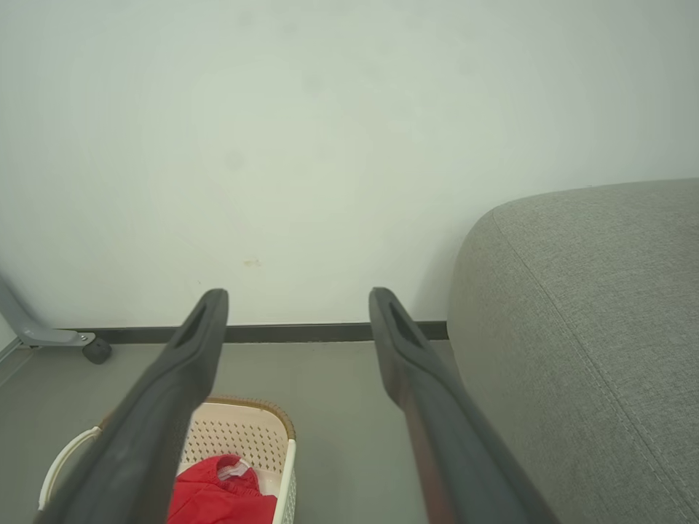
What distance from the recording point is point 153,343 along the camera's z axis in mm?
812

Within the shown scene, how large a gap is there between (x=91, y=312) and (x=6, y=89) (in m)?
0.48

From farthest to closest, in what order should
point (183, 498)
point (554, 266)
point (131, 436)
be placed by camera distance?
point (183, 498) → point (554, 266) → point (131, 436)

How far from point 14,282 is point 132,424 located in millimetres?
1020

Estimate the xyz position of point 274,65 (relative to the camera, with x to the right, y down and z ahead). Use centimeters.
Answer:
(-10.4, -27.4, 50.8)

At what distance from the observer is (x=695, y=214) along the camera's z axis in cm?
36.8

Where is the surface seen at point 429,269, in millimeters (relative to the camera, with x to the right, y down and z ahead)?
(142, 14, 660)

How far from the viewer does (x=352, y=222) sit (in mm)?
623

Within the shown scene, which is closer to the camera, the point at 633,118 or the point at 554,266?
the point at 554,266

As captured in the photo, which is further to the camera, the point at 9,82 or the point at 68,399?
the point at 68,399

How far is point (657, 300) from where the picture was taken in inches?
11.17

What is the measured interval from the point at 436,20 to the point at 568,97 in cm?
19.9

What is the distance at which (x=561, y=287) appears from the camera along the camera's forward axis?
13.18 inches

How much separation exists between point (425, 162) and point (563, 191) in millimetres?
190

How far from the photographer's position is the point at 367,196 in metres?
0.60

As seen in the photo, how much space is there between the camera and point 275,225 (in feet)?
2.09

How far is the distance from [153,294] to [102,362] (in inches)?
9.05

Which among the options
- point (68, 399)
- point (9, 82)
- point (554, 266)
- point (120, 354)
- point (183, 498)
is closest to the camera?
point (554, 266)

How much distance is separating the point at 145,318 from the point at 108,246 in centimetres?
19.0

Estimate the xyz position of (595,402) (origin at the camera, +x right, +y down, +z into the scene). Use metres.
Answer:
(0.167, 0.096, 0.248)

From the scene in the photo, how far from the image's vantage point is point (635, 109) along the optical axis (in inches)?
19.76

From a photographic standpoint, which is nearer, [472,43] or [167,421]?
[167,421]

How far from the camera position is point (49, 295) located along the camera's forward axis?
767 mm
